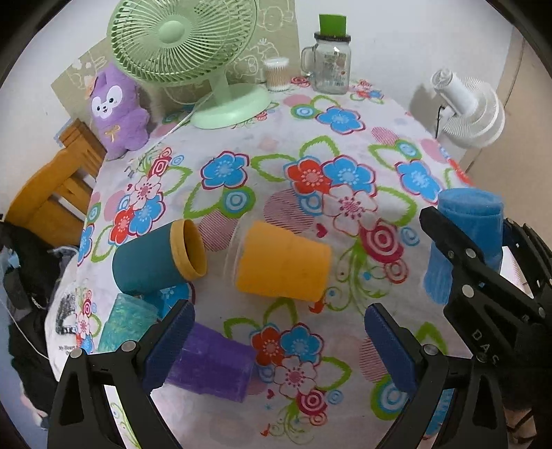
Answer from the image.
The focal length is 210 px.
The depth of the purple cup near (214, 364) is 13.0 centimeters.
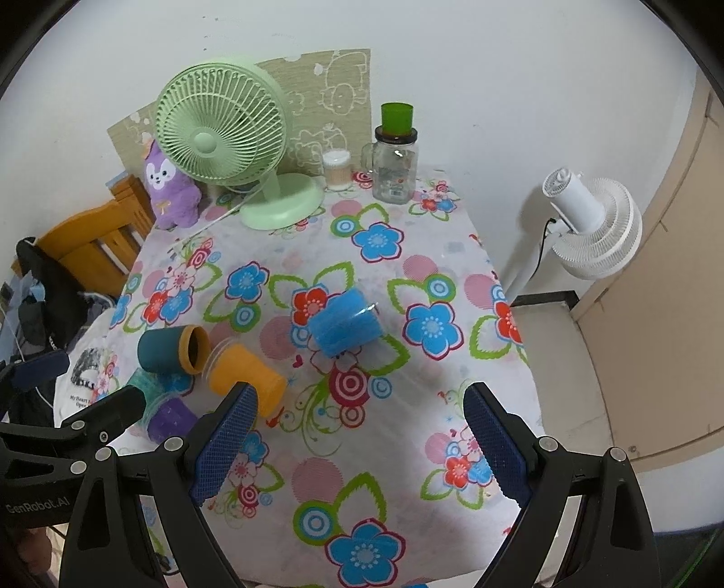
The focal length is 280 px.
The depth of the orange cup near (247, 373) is 27.6 centimeters.
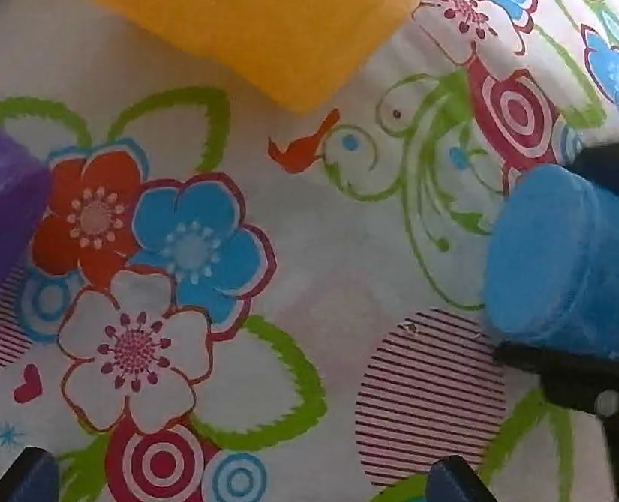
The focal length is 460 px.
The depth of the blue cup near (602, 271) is 10.8 centimeters.
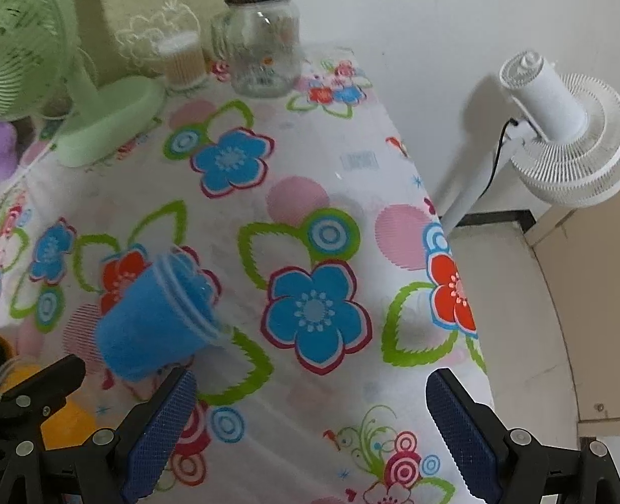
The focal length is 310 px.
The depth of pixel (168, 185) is 28.2 centimeters.
